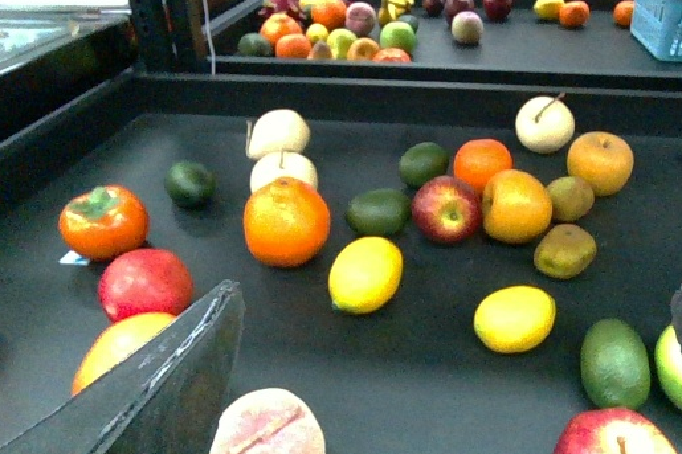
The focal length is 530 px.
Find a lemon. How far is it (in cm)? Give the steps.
Location: (367, 273)
Endpoints: (365, 237), (365, 314)
Apparent size = 314 - 237 = 77 px
Physical size ≈ 8.6 cm
Depth = focal length · physical size / apparent size = 530 · 8.6 / 77 = 59.2 cm
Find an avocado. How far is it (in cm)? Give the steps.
Location: (380, 209)
Endpoints: (346, 212), (409, 212)
Apparent size = 409 - 346 = 63 px
Physical size ≈ 8.3 cm
Depth = focal length · physical size / apparent size = 530 · 8.3 / 63 = 69.8 cm
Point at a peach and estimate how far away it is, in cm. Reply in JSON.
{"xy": [265, 441], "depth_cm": 36.2}
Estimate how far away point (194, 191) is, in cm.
74.0
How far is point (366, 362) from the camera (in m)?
0.54
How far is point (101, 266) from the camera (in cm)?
64.7
